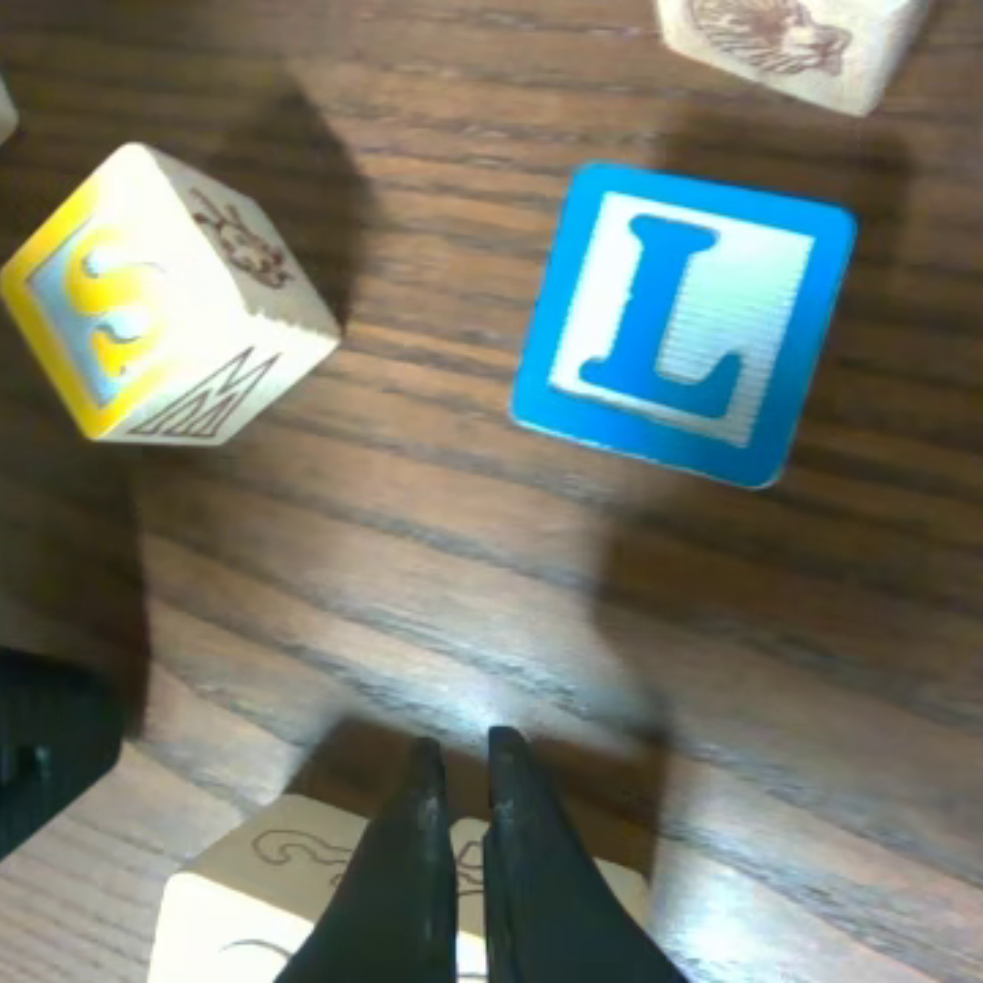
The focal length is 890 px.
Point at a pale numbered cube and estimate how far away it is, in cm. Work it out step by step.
Pixel: (165, 304)
Edges: (69, 197), (251, 416)
Size in pixels = sqrt((251 - 69)^2 + (416 - 197)^2) = 285 px
Real size: about 4.0 cm
Distance from the camera = focal length * real size / size in pixels = 890 * 4.0 / 285 = 12.5 cm
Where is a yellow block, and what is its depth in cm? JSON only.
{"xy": [80, 282], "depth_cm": 12.0}
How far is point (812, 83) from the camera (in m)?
0.112
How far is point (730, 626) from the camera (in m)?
0.122
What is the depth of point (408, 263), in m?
0.137
